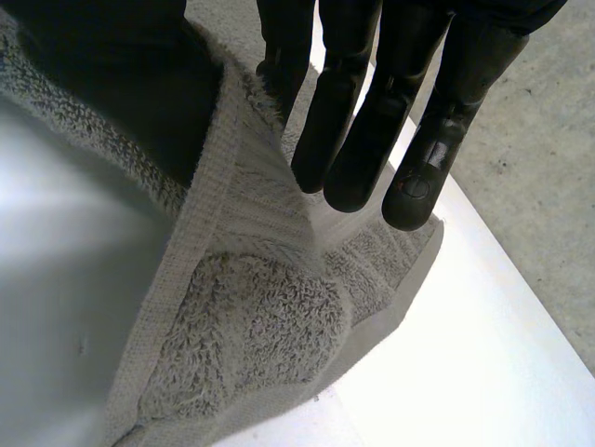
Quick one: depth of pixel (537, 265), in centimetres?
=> Somewhere near 58.7 cm.
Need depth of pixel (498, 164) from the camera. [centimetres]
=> It's about 60.3 cm away.
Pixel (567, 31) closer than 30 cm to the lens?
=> No
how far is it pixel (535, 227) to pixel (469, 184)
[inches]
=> I'd say 4.8 in.
